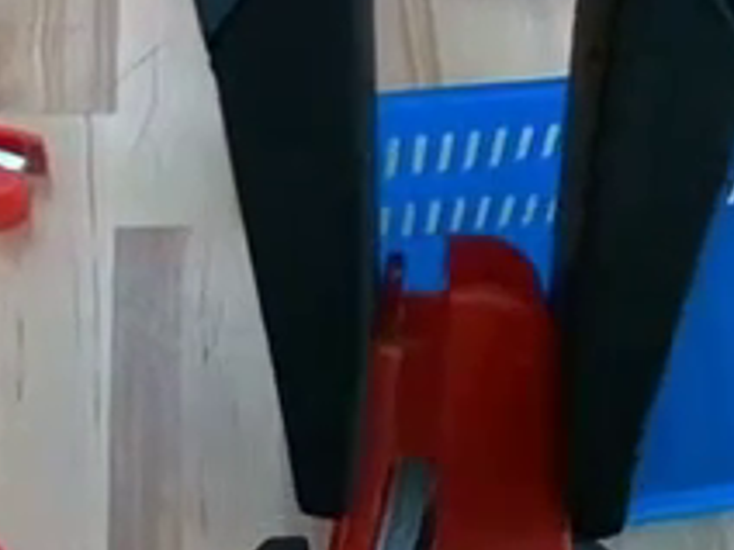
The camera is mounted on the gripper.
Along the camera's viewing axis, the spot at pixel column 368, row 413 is 9.4 cm out.
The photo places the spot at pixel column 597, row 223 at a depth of 8.8 cm.
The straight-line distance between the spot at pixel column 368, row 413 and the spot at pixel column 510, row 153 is 21.6 cm.
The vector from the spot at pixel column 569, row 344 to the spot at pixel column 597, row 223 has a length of 1.1 cm.
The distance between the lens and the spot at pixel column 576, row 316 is 9.0 cm.
